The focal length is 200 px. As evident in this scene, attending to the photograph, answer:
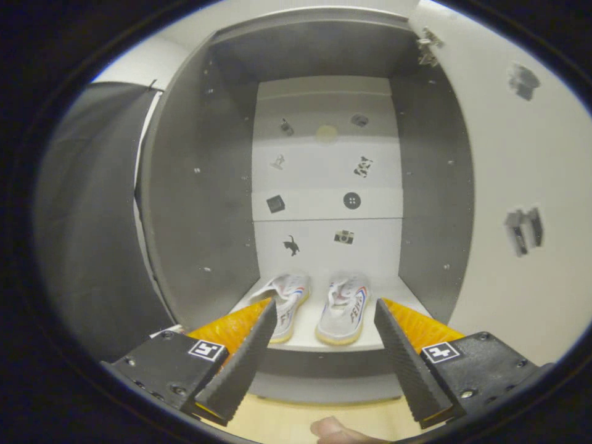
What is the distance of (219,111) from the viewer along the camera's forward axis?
287 mm

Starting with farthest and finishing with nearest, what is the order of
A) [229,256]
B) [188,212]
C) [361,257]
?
[361,257], [229,256], [188,212]

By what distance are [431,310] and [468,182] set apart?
0.23 m

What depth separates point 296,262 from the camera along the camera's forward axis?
47.2 cm

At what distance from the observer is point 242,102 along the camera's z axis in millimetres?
367

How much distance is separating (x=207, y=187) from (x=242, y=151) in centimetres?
16.1

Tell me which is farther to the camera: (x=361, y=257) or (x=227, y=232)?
(x=361, y=257)

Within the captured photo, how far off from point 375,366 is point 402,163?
534 millimetres

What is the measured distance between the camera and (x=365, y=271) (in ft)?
1.45

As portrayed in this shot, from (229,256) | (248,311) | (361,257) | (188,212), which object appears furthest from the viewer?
(361,257)

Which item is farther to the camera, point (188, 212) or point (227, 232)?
point (227, 232)

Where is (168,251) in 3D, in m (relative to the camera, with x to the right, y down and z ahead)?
(-0.153, 0.037, 0.202)

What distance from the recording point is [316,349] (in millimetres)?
226

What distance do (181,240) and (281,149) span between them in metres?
0.33

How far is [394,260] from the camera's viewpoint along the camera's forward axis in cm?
42.4

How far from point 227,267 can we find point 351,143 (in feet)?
1.31

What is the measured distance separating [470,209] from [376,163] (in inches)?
11.52

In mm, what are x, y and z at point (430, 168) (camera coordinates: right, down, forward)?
(211, -104, 263)

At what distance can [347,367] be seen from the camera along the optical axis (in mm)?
321

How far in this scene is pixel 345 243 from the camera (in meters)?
0.44

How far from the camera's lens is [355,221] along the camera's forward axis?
1.426 ft

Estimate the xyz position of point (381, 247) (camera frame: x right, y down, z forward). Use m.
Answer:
(0.194, 0.067, 0.428)

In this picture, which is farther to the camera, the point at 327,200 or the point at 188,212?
the point at 327,200
